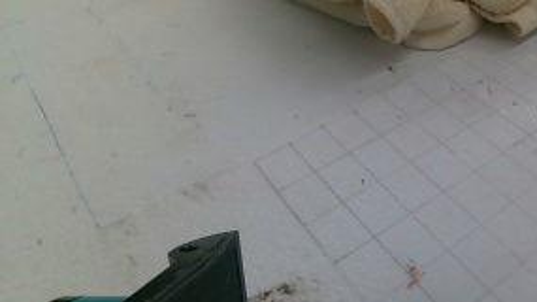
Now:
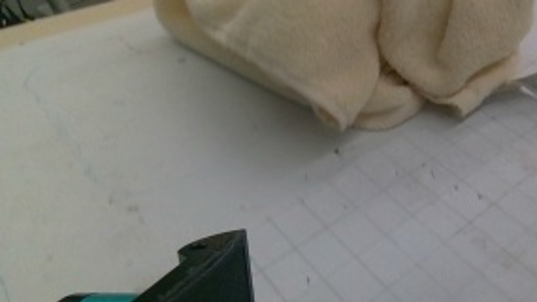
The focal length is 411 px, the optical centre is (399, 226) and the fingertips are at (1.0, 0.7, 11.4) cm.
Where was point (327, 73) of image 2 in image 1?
out of view
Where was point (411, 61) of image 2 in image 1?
out of view
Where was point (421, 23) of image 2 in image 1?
out of view
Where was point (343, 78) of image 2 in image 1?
out of view
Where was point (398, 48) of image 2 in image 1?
out of view
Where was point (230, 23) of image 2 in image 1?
out of view
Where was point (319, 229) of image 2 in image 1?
[373, 136]
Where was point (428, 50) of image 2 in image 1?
out of view
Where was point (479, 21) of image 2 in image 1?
out of view
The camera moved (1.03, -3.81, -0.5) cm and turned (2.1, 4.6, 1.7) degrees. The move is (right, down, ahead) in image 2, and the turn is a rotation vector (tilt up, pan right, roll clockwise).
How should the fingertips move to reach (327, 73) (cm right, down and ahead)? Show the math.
Same point in image 1: out of view, so can't triangulate
Depth by eye: about 22.3 cm
Right of the camera = (x - centre x) * depth / focal length = (327 - 399) * 22.3 / 411 = -3.9 cm
Down from the camera = (y - centre y) * depth / focal length = (73 - 226) * 22.3 / 411 = -8.3 cm
From the fingertips = (right, down, depth) - fingertips = (-3.9, -8.3, 22.3) - (1.0, 0.7, 11.4) = (-4.9, -9.0, 10.9) cm
Between the fingers? no
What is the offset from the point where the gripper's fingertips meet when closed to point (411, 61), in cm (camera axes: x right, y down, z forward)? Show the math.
Same point in image 1: out of view, so can't triangulate
Depth by eye: about 25.2 cm
Right of the camera = (x - centre x) * depth / focal length = (411 - 399) * 25.2 / 411 = 0.7 cm
Down from the camera = (y - centre y) * depth / focal length = (61 - 226) * 25.2 / 411 = -10.1 cm
From the fingertips = (right, down, depth) - fingertips = (0.7, -10.1, 25.2) - (1.0, 0.7, 11.4) = (-0.3, -10.8, 13.8) cm
Between the fingers? no
